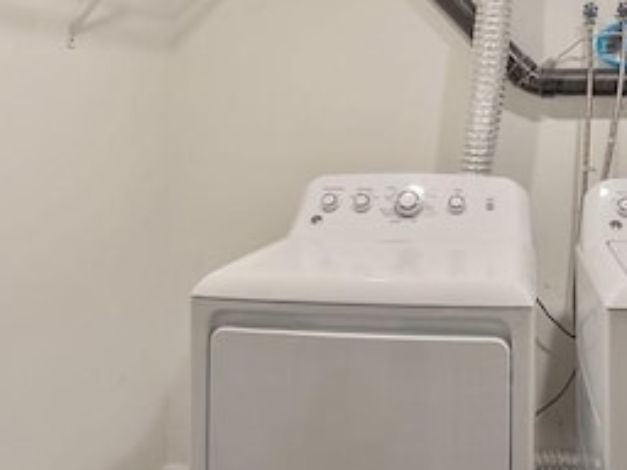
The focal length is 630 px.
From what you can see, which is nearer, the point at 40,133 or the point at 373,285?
the point at 373,285

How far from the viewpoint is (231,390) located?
1439mm

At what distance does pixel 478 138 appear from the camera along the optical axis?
1902 mm

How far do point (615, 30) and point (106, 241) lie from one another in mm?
1811

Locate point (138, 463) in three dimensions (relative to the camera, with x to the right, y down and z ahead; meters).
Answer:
(-0.55, 0.76, 2.60)

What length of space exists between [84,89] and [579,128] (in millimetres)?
1600

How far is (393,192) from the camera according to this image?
1.83 meters

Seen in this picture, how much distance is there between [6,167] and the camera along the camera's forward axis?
1.92 metres

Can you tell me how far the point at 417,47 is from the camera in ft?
7.10

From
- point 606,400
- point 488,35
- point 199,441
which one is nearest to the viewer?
point 606,400

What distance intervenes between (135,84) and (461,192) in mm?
1243

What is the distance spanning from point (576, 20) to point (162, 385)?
2028 mm

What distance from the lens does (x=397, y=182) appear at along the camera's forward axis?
1837 mm

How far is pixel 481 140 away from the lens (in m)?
1.90

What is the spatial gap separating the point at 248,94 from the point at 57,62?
0.63 metres

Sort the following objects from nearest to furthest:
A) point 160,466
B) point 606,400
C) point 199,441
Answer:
point 606,400 < point 199,441 < point 160,466

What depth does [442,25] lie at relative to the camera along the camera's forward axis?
83.4 inches

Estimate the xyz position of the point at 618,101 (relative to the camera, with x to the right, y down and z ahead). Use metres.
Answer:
(1.00, -0.43, 1.86)

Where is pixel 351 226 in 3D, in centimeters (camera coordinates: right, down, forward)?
(12, -3, 183)

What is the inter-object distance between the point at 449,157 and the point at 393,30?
51cm

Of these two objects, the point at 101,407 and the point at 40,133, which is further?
the point at 101,407

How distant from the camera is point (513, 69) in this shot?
200cm

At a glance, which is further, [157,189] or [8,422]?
[157,189]
